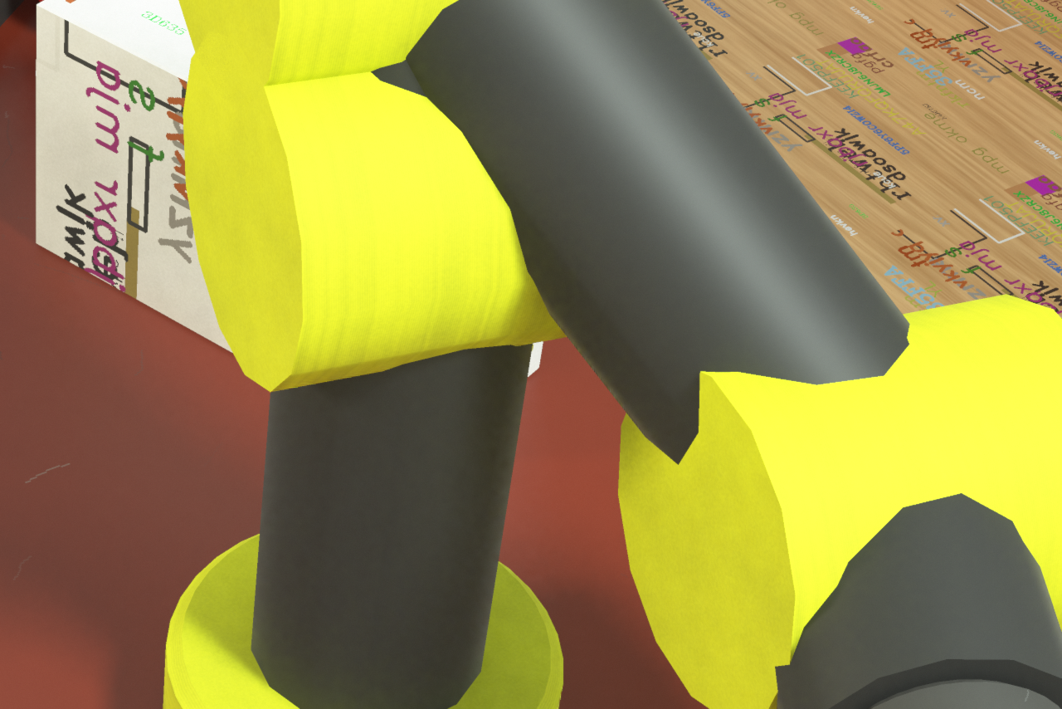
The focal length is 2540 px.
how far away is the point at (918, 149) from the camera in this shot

235.4 cm.

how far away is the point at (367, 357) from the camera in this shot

56.0 cm.

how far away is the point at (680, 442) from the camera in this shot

55.8 cm.

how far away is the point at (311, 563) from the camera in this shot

62.6 cm.

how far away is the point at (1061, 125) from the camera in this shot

241.7 cm.

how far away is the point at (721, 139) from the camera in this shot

54.8 cm.

